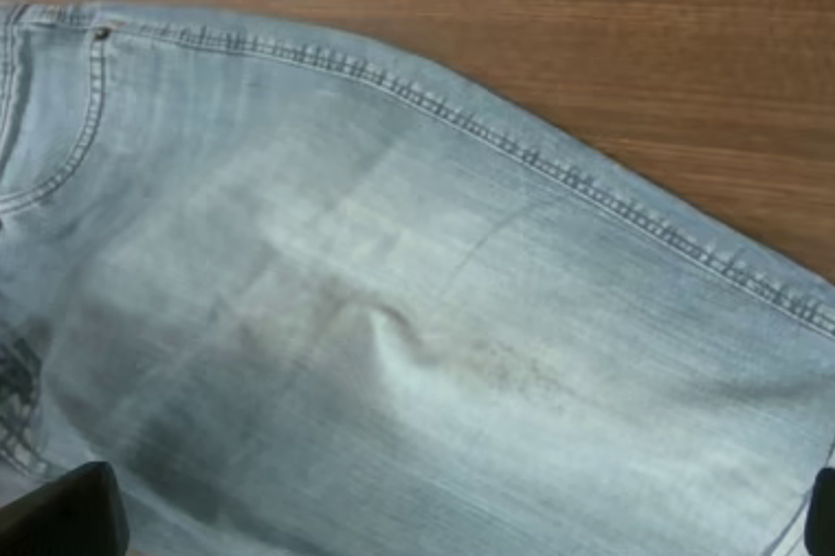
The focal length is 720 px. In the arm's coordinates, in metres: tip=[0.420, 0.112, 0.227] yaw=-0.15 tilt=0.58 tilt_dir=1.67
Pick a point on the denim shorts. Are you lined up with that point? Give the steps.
Denim shorts: at (466, 396)
Spot straight below the gripper: (564, 384)
Error right in the picture ≈ -0.046 m
Error up in the picture ≈ -0.006 m
Picture right, in the arm's axes = (cos(yaw), sin(yaw)) = (cos(-0.15), sin(-0.15)) = (0.989, -0.149)
Picture up, in the arm's axes = (-sin(yaw), cos(yaw)) = (0.149, 0.989)
Move = error right × picture right + error up × picture up = -0.046 × (0.989, -0.149) + (-0.006) × (0.149, 0.989) = (-0.046, 0.001) m
Target = tip + move = (0.420, 0.112) + (-0.046, 0.001) = (0.374, 0.113) m
Distance to move = √((-0.046)² + 0.001²) = 0.046 m
Lined up (within 0.02 m)? 0.046 ≥ 0.02, so no
